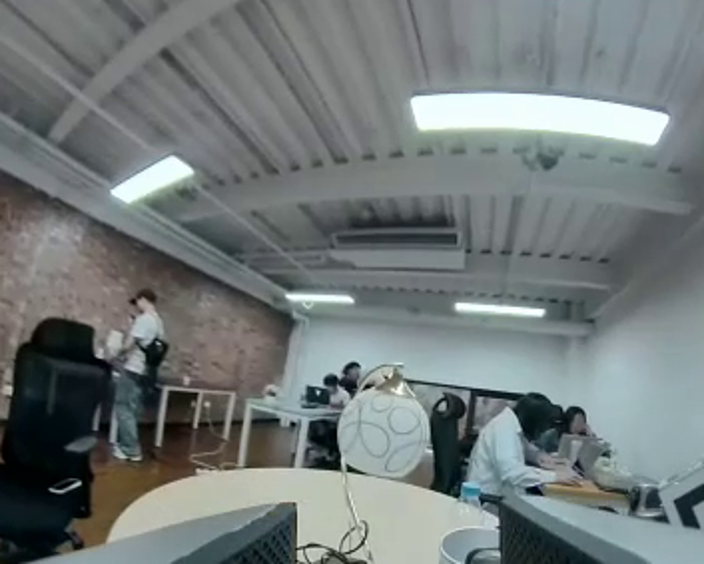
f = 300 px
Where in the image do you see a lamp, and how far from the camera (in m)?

(381, 437), 0.34 meters

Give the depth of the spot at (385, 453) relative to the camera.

about 0.34 meters

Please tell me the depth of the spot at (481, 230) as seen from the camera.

about 3.44 meters

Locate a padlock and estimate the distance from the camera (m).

I can't see the padlock here.

